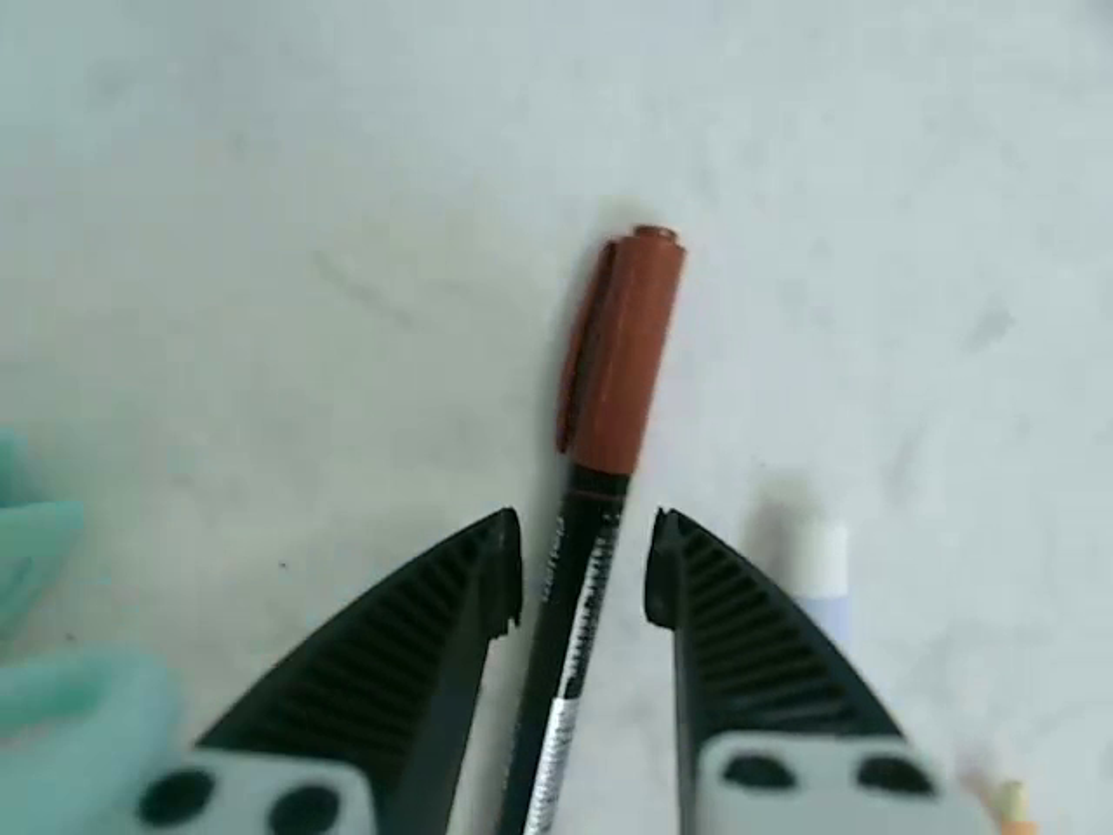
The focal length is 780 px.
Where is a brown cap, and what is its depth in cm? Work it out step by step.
Position in the image: (609, 378)
Endpoints: (588, 467), (643, 227)
Size in the image = sqrt((643 - 588)^2 + (467 - 227)^2) = 246 px
True size: about 4.5 cm
Depth = focal length * true size / size in the image = 780 * 4.5 / 246 = 14.3 cm
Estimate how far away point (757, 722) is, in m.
0.084
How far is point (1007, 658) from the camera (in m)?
0.152
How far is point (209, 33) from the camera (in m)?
0.146
